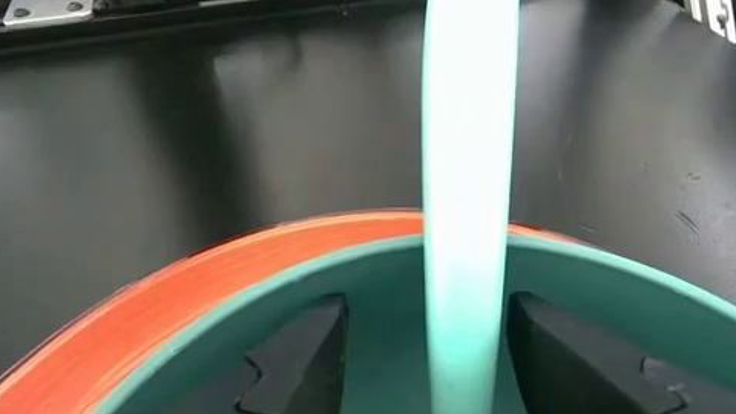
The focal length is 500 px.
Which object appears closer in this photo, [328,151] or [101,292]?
[101,292]

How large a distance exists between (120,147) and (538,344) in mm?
199

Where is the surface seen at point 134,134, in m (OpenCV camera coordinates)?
(-0.105, -0.032, 0.227)

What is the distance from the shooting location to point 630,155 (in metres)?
0.21

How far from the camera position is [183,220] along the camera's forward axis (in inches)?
7.61

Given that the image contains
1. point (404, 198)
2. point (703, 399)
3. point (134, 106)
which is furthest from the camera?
point (134, 106)

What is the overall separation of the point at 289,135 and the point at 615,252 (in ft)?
0.47

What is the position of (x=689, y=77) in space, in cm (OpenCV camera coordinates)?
(16.5, -6.7, 25.1)

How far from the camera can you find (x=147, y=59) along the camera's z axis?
26.6 cm

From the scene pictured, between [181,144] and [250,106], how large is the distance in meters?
0.04

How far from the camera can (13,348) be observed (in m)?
0.16

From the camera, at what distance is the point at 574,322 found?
8.5 centimetres

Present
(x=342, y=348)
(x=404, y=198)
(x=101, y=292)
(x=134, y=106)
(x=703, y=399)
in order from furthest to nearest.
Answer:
1. (x=134, y=106)
2. (x=404, y=198)
3. (x=101, y=292)
4. (x=342, y=348)
5. (x=703, y=399)

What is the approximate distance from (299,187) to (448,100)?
13.6 centimetres

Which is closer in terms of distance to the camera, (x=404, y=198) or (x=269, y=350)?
(x=269, y=350)

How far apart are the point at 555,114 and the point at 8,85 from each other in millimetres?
267

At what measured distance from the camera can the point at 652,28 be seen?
28.2cm

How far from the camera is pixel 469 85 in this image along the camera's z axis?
7.4cm

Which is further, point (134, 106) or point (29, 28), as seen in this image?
point (29, 28)

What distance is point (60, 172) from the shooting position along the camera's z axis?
0.693 feet

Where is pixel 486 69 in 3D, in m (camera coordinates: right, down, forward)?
(0.018, -0.020, 0.074)

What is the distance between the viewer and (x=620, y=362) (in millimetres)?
70

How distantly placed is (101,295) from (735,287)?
8.74 inches
